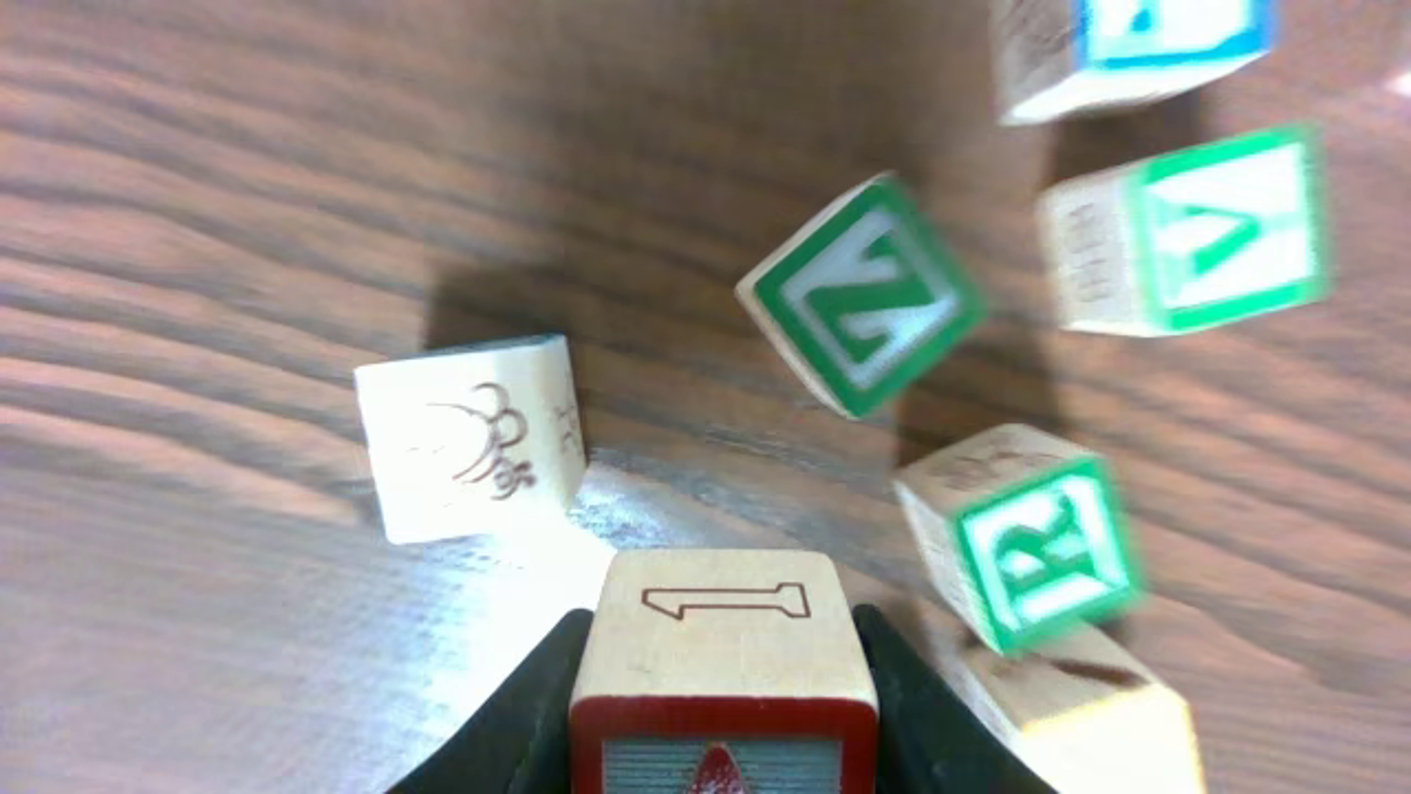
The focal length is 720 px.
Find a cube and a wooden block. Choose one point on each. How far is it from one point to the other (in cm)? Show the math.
Cube: pixel (1182, 232), depth ≈ 12.0 cm
Wooden block: pixel (468, 406), depth ≈ 11.7 cm
Difference in the image plane ≈ 12.3 cm
Depth difference = 12.0 - 11.7 = 0.3 cm
Distance = √(difference in the image plane² + depth difference²) = √(12.3² + 0.3²) = 12.3 cm
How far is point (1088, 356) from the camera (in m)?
0.154
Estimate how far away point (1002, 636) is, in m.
0.129
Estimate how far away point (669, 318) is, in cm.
14.7
